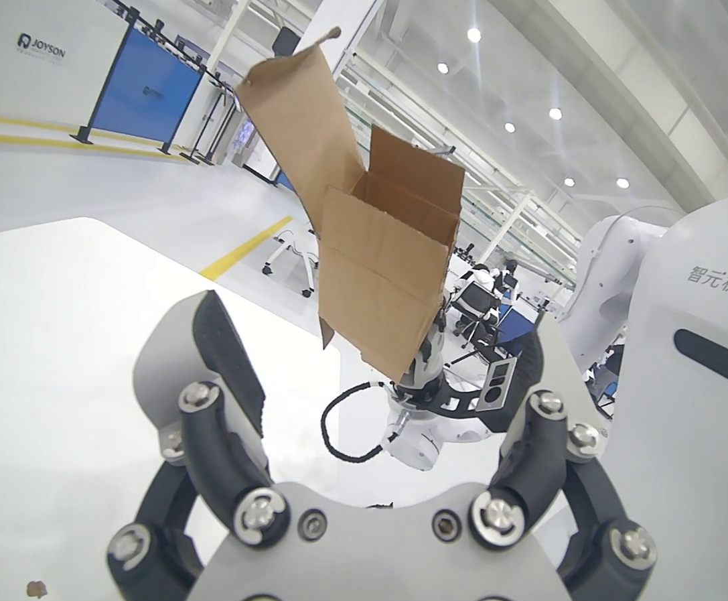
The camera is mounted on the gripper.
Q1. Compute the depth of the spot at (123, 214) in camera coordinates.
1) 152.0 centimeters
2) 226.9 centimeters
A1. 2

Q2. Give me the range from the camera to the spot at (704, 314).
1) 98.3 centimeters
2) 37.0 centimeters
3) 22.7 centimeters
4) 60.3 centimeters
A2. 3

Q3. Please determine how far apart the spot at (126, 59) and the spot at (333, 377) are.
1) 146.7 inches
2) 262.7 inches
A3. 1

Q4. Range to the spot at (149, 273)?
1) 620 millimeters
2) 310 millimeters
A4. 1

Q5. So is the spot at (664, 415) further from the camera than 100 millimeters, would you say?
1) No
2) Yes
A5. 2

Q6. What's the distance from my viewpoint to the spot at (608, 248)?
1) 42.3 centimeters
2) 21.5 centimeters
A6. 1

